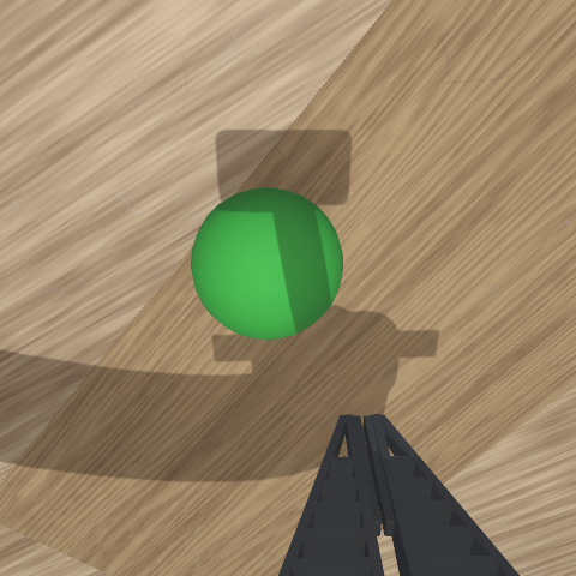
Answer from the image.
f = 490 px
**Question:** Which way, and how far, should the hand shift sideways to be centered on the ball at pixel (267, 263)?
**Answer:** left: 2.5cm

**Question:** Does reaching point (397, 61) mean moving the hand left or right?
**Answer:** right

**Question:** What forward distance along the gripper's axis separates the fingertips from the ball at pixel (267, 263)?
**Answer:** 5.7cm

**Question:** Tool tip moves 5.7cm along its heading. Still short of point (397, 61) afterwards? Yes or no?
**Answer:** yes

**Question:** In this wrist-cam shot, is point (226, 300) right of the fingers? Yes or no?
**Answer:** no

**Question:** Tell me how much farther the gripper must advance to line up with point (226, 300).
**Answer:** 5.7cm

